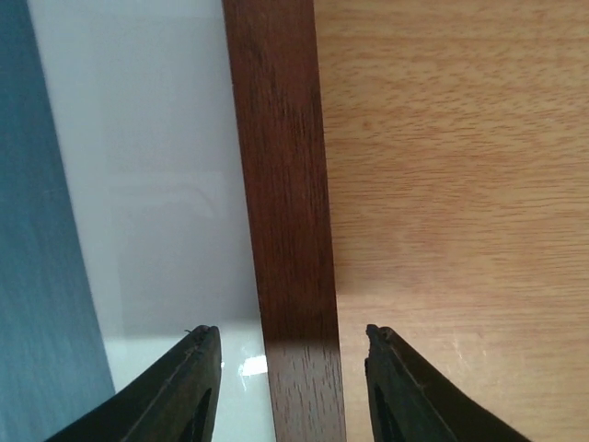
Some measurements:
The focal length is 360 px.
Measure the spot at (562, 137) to the white mat board at (156, 184), straight line.
Options: 35 centimeters | 60 centimeters | 21 centimeters | 12 centimeters
=> 12 centimeters
What's the camera's distance to the white mat board at (156, 184)?
Options: 19 centimeters | 6 centimeters | 10 centimeters
=> 10 centimeters
what is distance of the spot at (562, 137) to the camera
Options: 20 centimeters | 11 centimeters
=> 11 centimeters
Is the spot at (521, 377) less than 7.3 centimeters out from the lens?
Options: No | Yes
=> No
